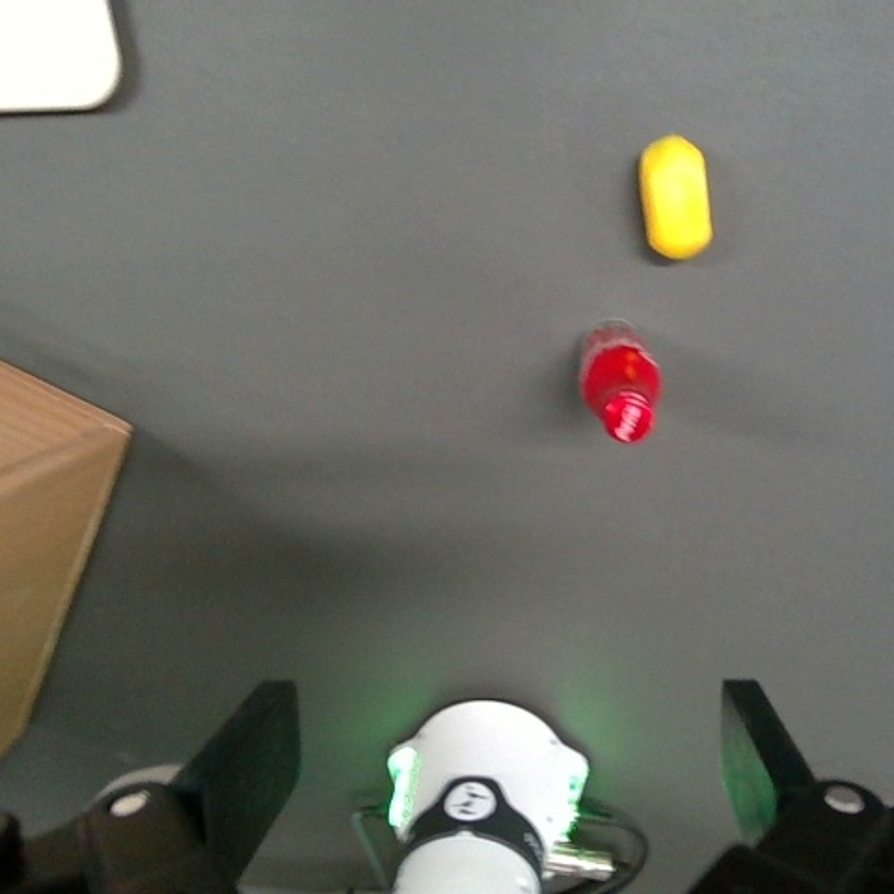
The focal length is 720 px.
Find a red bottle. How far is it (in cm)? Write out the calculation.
Position in the image: (619, 371)
Endpoints: (586, 402), (655, 361)
Apparent span = √((655 − 586)² + (402 − 361)²) = 80 px
Real span ≈ 5.2 cm
Depth = focal length × real span / apparent span = 720 × 5.2 / 80 = 46.8 cm
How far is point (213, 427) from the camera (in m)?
0.593
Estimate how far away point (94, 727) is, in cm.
69.4
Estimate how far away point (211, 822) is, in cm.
10.6
